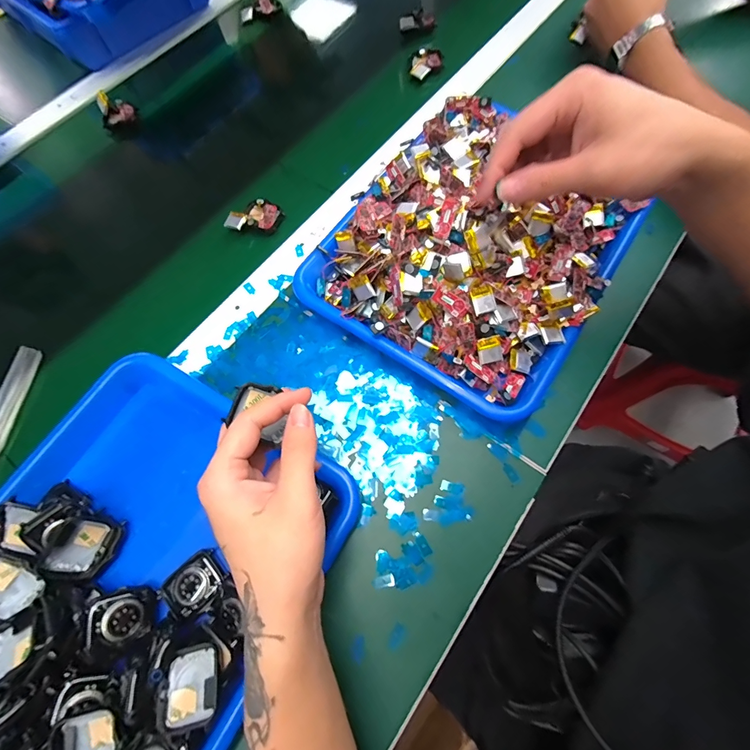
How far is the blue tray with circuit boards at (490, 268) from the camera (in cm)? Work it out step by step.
Endpoints: (374, 177), (595, 314)
Physical size ≈ 24.8 cm
Size in pixels = √((595 - 374)² + (314 - 177)²) = 260 px
Focal length ≈ 380 px
Depth = focal length · physical size / size in pixels = 380 · 24.8 / 260 = 36.2 cm
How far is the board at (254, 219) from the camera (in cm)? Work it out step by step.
Endpoints: (228, 213), (284, 218)
Physical size ≈ 6.2 cm
Size in pixels = √((284 - 228)² + (218 - 213)²) = 56 px
Depth = focal length · physical size / size in pixels = 380 · 6.2 / 56 = 42.1 cm
